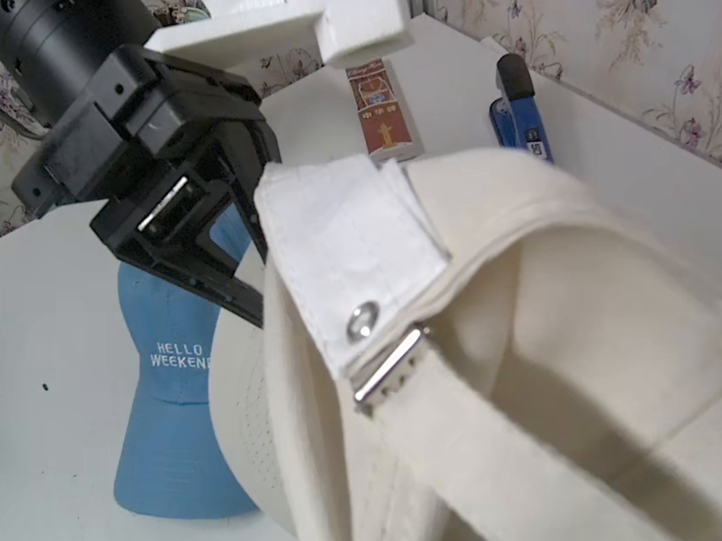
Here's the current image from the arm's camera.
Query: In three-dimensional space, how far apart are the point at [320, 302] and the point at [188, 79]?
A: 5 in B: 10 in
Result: A
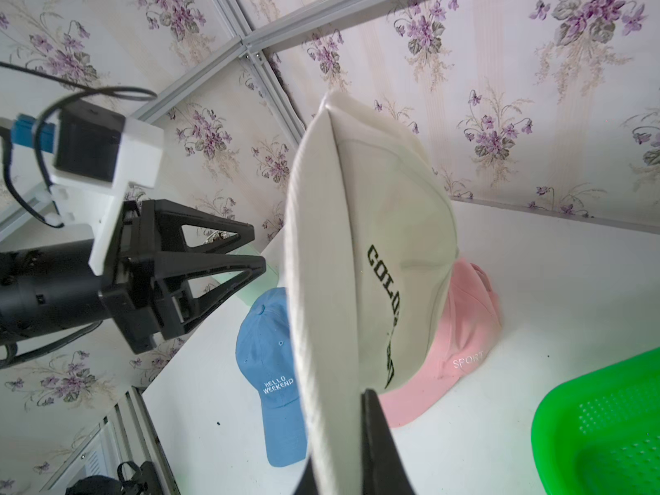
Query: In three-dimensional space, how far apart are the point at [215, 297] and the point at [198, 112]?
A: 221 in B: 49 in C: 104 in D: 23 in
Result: D
